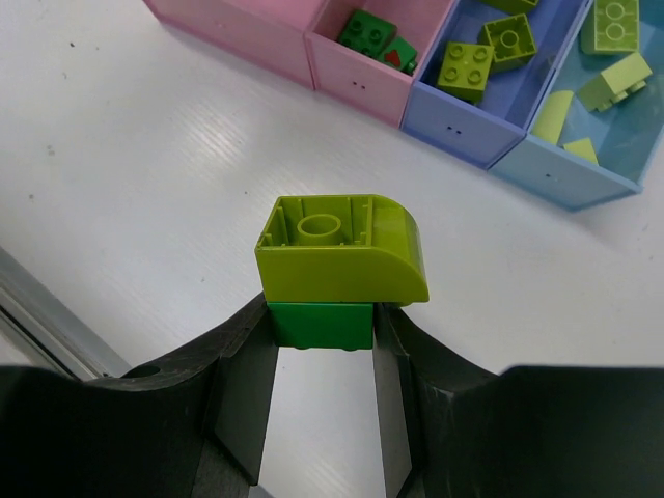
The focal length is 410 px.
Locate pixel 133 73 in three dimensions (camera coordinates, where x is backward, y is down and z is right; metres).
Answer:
(-0.331, -0.142, -0.171)

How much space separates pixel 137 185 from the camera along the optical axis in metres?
0.322

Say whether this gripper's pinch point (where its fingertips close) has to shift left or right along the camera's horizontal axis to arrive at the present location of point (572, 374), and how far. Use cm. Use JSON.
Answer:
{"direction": "right", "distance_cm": 2.5}

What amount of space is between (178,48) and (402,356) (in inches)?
13.48

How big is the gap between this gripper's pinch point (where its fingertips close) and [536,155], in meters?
0.180

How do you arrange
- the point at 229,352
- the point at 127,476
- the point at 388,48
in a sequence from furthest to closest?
1. the point at 388,48
2. the point at 229,352
3. the point at 127,476

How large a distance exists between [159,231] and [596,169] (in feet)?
0.999

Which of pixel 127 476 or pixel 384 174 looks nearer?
pixel 127 476

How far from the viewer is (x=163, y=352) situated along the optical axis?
30.8cm

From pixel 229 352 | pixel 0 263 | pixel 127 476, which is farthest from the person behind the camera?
pixel 0 263

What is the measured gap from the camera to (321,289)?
4.65 inches

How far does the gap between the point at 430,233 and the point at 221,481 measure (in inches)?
10.05

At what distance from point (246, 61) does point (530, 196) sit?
0.250 meters

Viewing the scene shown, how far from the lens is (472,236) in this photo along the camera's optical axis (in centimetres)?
30.9

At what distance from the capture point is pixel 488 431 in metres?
0.038

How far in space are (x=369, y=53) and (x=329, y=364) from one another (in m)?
0.232

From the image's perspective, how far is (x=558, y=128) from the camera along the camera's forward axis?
0.280 m

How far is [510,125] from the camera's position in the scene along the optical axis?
0.789 ft

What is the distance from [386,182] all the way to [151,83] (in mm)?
208

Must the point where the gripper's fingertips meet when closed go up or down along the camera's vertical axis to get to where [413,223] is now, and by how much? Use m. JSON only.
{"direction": "up", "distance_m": 0.026}

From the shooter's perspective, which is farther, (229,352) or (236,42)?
(236,42)

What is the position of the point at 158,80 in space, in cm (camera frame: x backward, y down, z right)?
(-33.0, -13.5, -15.0)

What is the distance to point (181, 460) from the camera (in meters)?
0.062

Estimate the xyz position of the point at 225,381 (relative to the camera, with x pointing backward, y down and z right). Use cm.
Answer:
(-7.8, 2.6, -2.2)

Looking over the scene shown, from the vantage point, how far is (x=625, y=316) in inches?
11.80

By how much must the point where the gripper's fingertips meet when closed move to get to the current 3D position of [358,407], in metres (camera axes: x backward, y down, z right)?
(-0.150, 0.100, 0.019)

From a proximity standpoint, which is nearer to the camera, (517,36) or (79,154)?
(517,36)
